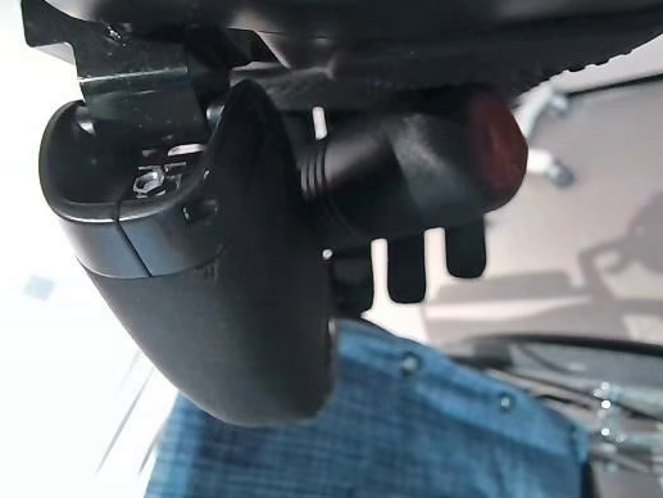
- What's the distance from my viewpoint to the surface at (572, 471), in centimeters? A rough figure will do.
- approximately 33 cm
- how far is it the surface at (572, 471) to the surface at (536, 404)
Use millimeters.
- approximately 75 mm
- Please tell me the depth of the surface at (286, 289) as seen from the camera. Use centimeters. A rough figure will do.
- approximately 7 cm
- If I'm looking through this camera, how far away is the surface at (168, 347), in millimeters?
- approximately 71 mm
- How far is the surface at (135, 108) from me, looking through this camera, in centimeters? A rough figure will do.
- approximately 6 cm
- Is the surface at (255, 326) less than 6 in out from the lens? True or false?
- true
